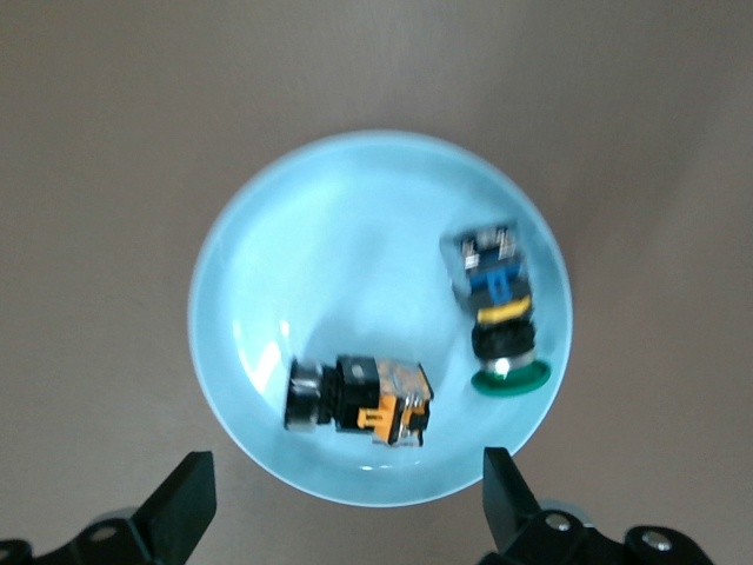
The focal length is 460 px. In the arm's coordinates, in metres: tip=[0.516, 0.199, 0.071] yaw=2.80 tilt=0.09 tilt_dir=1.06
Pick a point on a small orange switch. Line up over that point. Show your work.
Small orange switch: at (364, 399)
Going straight down, the gripper lands at: (358, 408)
Gap right in the image ≈ 0.003 m
Gap up in the image ≈ 0.004 m
Image right, in the arm's axes = (cos(yaw), sin(yaw)) = (cos(2.80), sin(2.80)) = (-0.942, 0.335)
Image up, in the arm's axes = (-sin(yaw), cos(yaw)) = (-0.335, -0.942)
Move = gap right × image right + gap up × image up = 0.003 × (-0.942, 0.335) + 0.004 × (-0.335, -0.942) = (-0.004, -0.003) m
New position = tip + move = (0.516, 0.199) + (-0.004, -0.003) = (0.512, 0.196) m
Distance to move = √((-0.004)² + (-0.003)²) = 0.005 m
Lined up already (within 0.02 m)? 0.005 < 0.02, so yes
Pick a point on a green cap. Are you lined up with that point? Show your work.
Green cap: at (498, 313)
Going straight down, the gripper lands at: (358, 408)
Gap right in the image ≈ 0.062 m
Gap up in the image ≈ 0.042 m
Image right, in the arm's axes = (cos(yaw), sin(yaw)) = (cos(2.80), sin(2.80)) = (-0.942, 0.335)
Image up, in the arm's axes = (-sin(yaw), cos(yaw)) = (-0.335, -0.942)
Move = gap right × image right + gap up × image up = 0.062 × (-0.942, 0.335) + 0.042 × (-0.335, -0.942) = (-0.072, -0.019) m
New position = tip + move = (0.516, 0.199) + (-0.072, -0.019) = (0.444, 0.180) m
Distance to move = √((-0.072)² + (-0.019)²) = 0.074 m
Lined up (within 0.02 m)? 0.074 ≥ 0.02, so no
